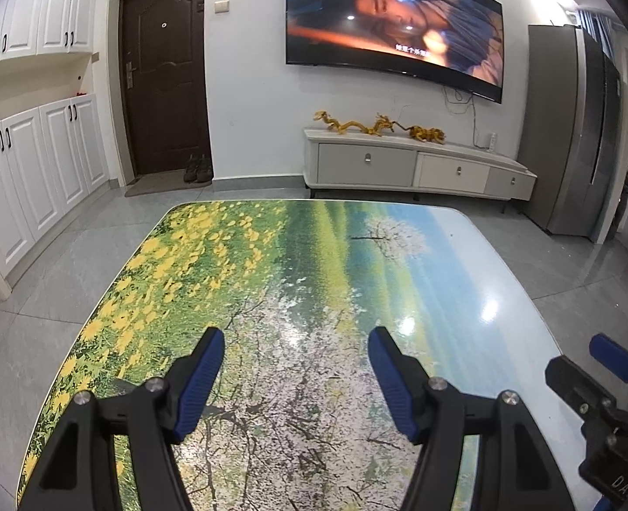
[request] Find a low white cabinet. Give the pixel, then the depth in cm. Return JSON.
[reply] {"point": [415, 167], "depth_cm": 146}
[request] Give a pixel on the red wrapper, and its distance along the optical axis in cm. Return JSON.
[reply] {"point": null, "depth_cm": null}
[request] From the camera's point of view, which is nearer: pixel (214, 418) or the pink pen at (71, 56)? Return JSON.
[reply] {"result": null}
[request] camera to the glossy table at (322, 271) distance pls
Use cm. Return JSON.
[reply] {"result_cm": 33}
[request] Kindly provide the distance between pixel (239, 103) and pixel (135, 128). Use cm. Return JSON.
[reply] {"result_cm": 129}
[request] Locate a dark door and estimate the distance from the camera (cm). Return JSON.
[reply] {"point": [162, 73], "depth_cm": 164}
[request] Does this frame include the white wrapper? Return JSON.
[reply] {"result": false}
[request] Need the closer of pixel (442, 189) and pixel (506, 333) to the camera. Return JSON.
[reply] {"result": "pixel (506, 333)"}
